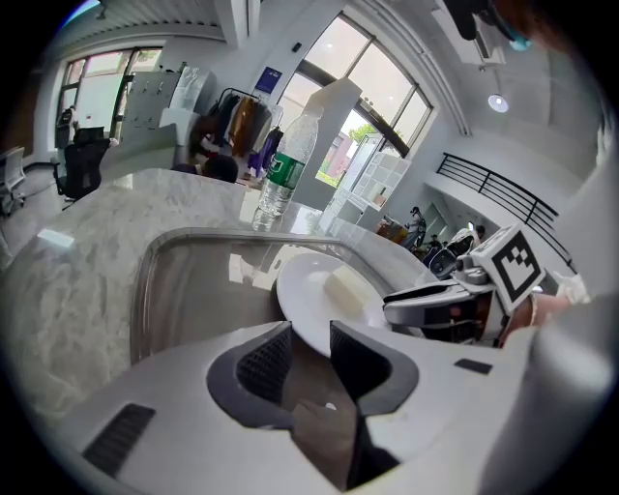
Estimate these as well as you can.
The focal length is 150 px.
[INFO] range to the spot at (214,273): 5.1 in
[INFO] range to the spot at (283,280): 5.6 in
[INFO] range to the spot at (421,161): 130.2 in
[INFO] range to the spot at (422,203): 167.9 in
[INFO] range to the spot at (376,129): 109.6 in
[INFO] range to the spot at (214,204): 9.0 in
